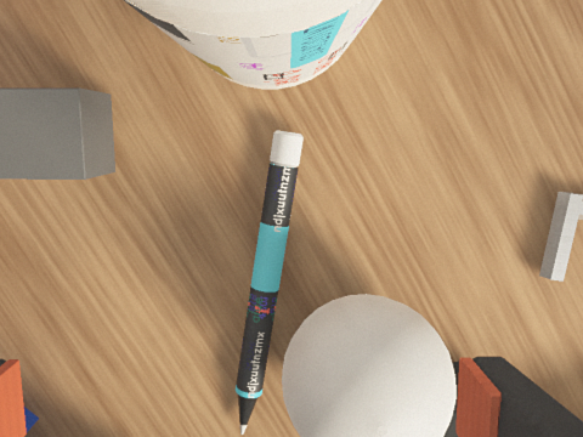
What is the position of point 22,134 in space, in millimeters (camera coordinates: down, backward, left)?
(-26, -151, 84)

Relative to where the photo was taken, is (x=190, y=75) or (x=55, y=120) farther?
(x=190, y=75)

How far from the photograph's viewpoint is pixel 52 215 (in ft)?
0.605

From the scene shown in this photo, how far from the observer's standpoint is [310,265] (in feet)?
0.618

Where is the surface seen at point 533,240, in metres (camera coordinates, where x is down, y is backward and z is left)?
(0.008, -0.187, -0.091)

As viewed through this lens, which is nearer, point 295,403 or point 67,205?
point 295,403

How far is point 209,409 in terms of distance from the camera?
19.9cm

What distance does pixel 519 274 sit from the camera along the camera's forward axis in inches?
7.46

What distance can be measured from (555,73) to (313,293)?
0.117 meters

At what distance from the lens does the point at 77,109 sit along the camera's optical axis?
150mm

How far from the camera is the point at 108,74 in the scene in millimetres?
175

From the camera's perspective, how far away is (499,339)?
0.194 meters

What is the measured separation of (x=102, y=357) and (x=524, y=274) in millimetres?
167

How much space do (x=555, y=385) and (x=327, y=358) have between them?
11.0 centimetres

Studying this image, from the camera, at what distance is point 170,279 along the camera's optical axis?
7.45 inches

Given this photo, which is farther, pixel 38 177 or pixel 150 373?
pixel 150 373

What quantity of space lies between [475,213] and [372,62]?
0.067 m
